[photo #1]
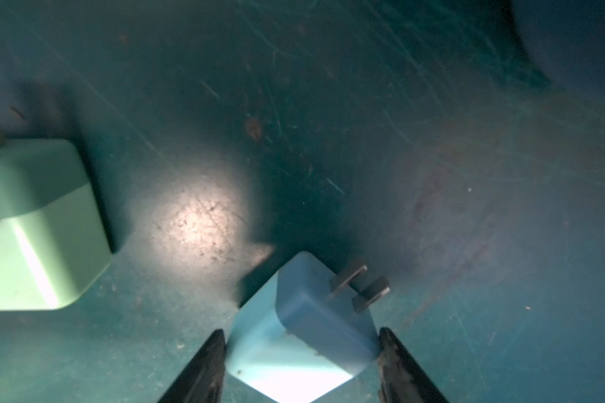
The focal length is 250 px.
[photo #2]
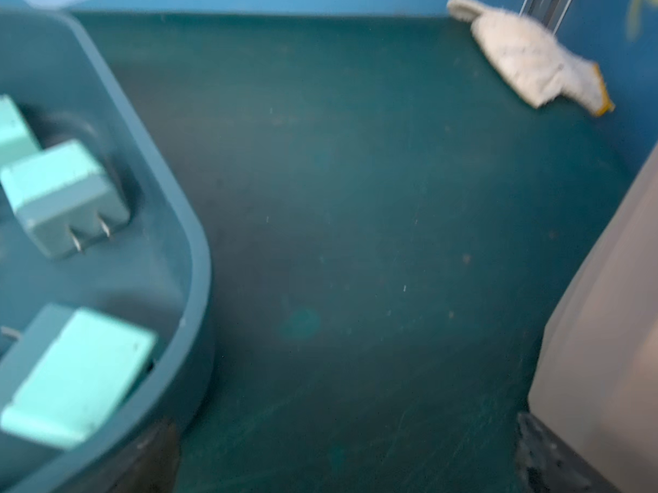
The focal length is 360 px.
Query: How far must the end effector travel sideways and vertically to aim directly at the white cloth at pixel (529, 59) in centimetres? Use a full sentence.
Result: To center the white cloth at pixel (529, 59) on the tool axis, the gripper moves 16.7 centimeters right and 7.6 centimeters up.
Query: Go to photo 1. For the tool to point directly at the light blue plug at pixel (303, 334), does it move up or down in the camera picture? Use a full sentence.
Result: Judging by the wrist camera, the tool tip reaches alignment with the light blue plug at pixel (303, 334) by moving up.
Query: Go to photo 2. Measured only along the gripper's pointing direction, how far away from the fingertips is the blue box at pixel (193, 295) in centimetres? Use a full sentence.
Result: Looking down the gripper's axis, the fingertips are behind the blue box at pixel (193, 295) by 3.5 centimeters.
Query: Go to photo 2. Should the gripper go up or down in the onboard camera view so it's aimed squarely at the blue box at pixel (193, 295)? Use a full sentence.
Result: For pointing at the blue box at pixel (193, 295), the required shift in the wrist image is up.
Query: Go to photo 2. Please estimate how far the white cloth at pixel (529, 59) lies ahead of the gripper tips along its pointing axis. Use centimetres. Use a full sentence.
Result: Projected onto the approach axis, the distance from the fingertips to the white cloth at pixel (529, 59) comes to 30.9 centimeters.
